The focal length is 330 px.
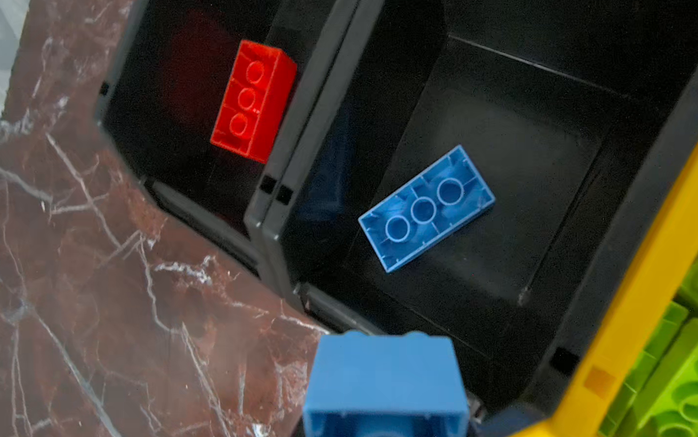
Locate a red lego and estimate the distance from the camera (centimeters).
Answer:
(251, 100), 22.1 centimeters

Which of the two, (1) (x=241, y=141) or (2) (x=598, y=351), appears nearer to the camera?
(2) (x=598, y=351)

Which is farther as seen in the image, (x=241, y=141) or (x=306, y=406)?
(x=241, y=141)

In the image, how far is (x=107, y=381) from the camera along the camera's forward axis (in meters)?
0.283

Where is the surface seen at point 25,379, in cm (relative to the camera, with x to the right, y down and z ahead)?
(-28.7, 13.5, 32.3)

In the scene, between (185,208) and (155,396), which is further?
(155,396)

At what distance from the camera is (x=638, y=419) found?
126 millimetres

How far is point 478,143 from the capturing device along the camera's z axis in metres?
0.180

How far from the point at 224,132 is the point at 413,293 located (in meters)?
0.153

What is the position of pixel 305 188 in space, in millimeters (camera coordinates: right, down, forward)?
(-17, -11, 136)

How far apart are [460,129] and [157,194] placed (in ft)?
0.617

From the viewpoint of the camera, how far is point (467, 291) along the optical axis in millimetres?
176

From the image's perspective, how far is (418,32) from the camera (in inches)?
6.24

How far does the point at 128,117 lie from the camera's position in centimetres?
19.4

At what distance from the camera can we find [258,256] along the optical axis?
0.161m

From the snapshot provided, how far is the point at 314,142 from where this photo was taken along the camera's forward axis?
5.22 inches

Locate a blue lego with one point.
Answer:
[380, 420]

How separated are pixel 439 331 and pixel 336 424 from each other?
0.386ft

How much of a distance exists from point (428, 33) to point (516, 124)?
6.5 centimetres
